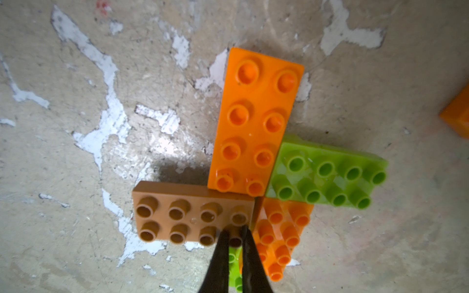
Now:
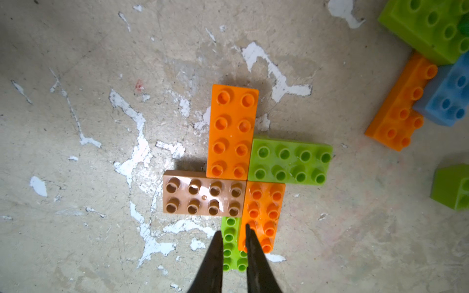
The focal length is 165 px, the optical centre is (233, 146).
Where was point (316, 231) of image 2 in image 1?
[343, 235]
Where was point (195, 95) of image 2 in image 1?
[198, 30]
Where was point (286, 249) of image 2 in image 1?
[303, 253]
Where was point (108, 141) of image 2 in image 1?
[60, 99]
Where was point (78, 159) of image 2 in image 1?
[16, 124]
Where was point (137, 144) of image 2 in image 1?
[106, 107]
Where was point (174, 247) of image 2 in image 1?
[163, 246]
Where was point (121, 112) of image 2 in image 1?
[76, 51]
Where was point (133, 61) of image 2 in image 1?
out of view
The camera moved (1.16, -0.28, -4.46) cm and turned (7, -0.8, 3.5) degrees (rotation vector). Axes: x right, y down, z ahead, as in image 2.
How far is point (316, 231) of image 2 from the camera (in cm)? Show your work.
Same point in image 1: (343, 235)
Lens distortion: small, but non-square pixels can throw off triangulation
Depth ≈ 17.2 cm
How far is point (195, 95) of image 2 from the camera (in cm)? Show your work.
Same point in image 1: (198, 30)
Lens distortion: small, but non-square pixels can throw off triangulation
Depth ≈ 12.8 cm
